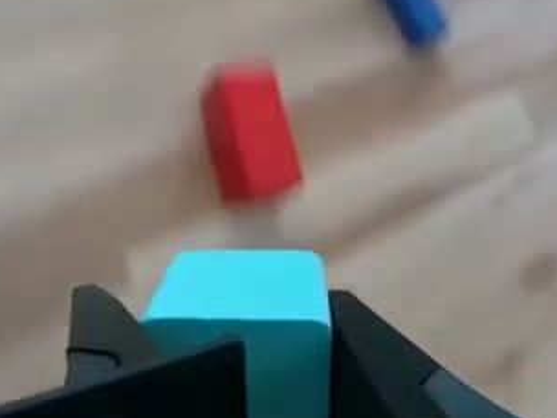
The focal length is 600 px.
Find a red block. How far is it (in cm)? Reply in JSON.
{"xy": [248, 131], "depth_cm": 26.7}
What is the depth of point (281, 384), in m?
0.093
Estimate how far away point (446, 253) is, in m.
0.329
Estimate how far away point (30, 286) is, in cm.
24.1
